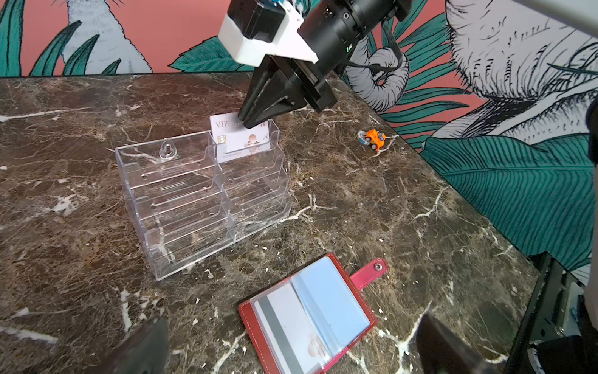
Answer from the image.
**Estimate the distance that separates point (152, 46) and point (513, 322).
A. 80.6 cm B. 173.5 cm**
A.

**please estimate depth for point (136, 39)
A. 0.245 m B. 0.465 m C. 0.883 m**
B.

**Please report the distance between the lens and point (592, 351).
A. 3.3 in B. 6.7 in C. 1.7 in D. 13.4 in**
D.

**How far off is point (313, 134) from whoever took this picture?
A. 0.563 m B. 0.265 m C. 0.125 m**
A.

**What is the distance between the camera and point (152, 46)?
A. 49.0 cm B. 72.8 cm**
A.

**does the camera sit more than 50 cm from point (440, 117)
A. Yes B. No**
A.

